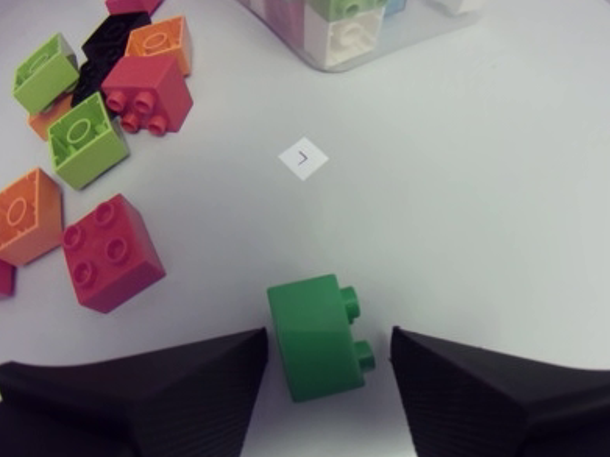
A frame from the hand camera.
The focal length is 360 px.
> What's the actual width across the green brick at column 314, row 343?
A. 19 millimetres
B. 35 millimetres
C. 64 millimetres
A
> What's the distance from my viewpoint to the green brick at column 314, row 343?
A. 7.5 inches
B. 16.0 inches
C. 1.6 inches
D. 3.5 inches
D
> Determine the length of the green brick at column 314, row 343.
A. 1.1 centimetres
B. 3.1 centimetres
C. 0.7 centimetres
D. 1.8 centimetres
B
